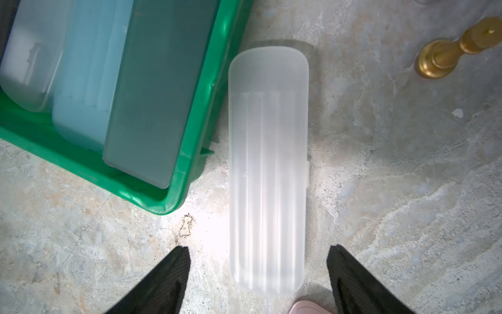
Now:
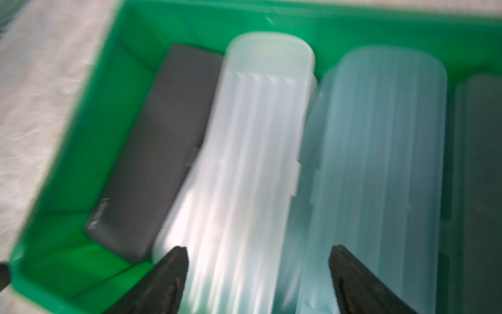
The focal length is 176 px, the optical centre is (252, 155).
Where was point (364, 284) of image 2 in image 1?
on the gripper
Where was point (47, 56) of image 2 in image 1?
out of view
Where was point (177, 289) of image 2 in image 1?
on the gripper
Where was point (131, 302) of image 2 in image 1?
on the gripper
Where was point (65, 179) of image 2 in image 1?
out of view
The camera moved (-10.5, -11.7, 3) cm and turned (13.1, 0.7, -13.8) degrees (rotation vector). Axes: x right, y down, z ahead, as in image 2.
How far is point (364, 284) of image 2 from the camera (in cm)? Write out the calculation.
Same point in image 1: it moves with the camera, so can't triangulate
Depth by eye ≈ 6.7 cm
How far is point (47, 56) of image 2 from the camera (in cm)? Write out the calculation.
Same point in image 1: out of view, so can't triangulate
Depth by eye ≈ 22.4 cm
